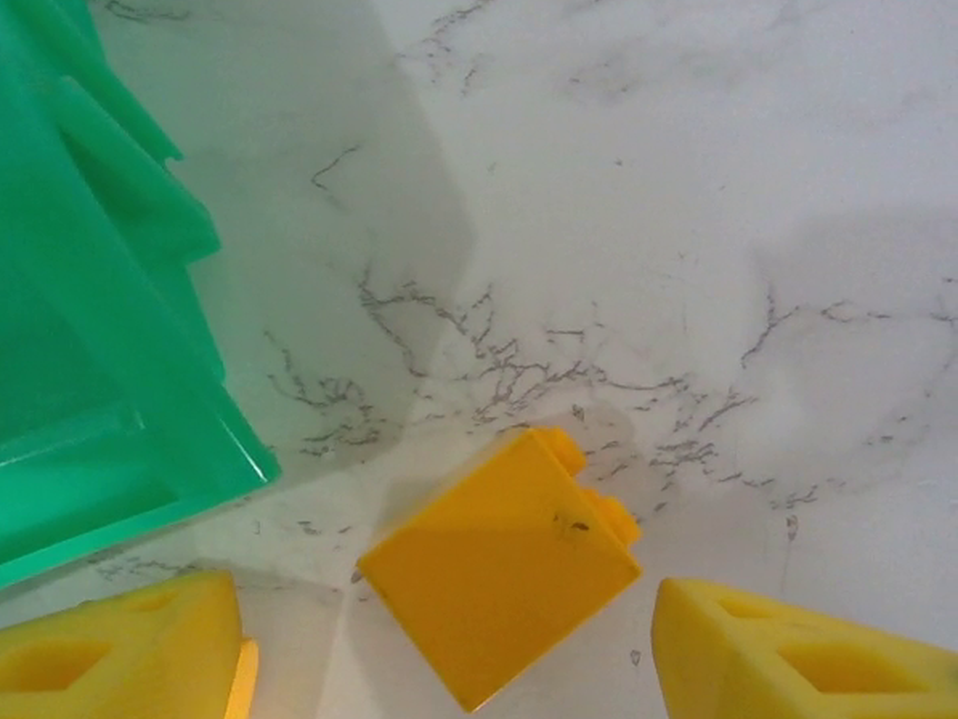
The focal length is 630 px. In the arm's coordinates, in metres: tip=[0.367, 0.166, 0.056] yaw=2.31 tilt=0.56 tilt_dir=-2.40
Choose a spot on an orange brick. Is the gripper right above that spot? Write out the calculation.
Orange brick: at (496, 562)
Where the gripper would land: (448, 586)
Gap right in the image ≈ 0.008 m
Gap up in the image ≈ 0.003 m
Image right, in the arm's axes = (cos(yaw), sin(yaw)) = (cos(2.31), sin(2.31)) = (-0.674, 0.739)
Image up, in the arm's axes = (-sin(yaw), cos(yaw)) = (-0.739, -0.674)
Move = gap right × image right + gap up × image up = 0.008 × (-0.674, 0.739) + 0.003 × (-0.739, -0.674) = (-0.008, 0.004) m
Target = tip + move = (0.367, 0.166) + (-0.008, 0.004) = (0.359, 0.170) m
Length of the move = √((-0.008)² + 0.004²) = 0.009 m
Lined up (within 0.02 m)? 0.009 < 0.02, so yes
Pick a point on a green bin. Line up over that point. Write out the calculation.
Green bin: at (76, 394)
Where the gripper would land: (448, 586)
Gap right in the image ≈ -0.082 m
Gap up in the image ≈ 0.034 m
Image right, in the arm's axes = (cos(yaw), sin(yaw)) = (cos(2.31), sin(2.31)) = (-0.674, 0.739)
Image up, in the arm's axes = (-sin(yaw), cos(yaw)) = (-0.739, -0.674)
Move = gap right × image right + gap up × image up = -0.082 × (-0.674, 0.739) + 0.034 × (-0.739, -0.674) = (0.030, -0.084) m
Target = tip + move = (0.367, 0.166) + (0.030, -0.084) = (0.397, 0.082) m
Length of the move = √(0.030² + (-0.084)²) = 0.089 m
Lined up to begin with (within 0.02 m)? 0.089 ≥ 0.02, so no
